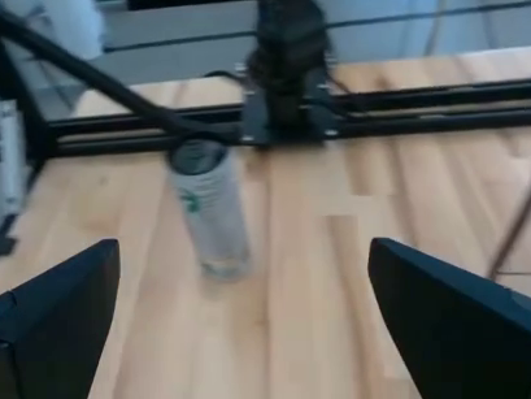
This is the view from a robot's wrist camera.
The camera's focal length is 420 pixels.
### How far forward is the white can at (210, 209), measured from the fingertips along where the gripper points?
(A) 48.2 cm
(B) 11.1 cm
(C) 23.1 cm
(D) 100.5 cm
(C)

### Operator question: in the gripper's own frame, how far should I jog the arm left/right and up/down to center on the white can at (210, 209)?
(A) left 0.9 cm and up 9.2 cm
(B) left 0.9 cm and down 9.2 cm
(B)

